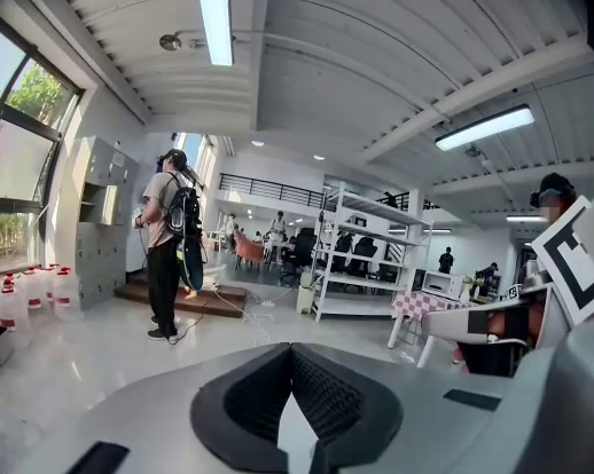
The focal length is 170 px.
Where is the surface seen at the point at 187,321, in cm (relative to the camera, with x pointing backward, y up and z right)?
(-152.1, -88.5, -118.6)

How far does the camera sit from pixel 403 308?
1621 mm

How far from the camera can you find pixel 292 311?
2.39m

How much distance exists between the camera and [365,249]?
10.041 feet

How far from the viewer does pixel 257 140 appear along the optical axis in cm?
255.9

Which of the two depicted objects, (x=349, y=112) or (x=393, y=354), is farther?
(x=349, y=112)

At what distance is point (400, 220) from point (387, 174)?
0.90m

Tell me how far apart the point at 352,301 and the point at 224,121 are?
11.824 ft

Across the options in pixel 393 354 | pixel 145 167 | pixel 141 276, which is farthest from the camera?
pixel 145 167

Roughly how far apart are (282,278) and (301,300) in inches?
34.90

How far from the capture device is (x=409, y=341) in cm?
187.6

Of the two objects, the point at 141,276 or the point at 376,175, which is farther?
the point at 376,175

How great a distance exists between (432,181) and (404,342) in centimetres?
324.5

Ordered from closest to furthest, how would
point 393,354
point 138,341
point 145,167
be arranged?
point 138,341, point 393,354, point 145,167

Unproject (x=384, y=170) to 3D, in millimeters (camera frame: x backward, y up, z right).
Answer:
(-3042, 1290, 1638)

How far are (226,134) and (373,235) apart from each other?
282.3cm

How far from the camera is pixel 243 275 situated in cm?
301.6

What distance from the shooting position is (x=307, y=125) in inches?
97.77

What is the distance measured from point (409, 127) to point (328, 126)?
3.706 feet

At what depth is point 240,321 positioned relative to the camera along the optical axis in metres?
1.81

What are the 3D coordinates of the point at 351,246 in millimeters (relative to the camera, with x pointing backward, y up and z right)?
(-3578, -192, 1150)

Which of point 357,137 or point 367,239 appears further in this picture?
point 367,239

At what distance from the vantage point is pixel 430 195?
333.4 centimetres
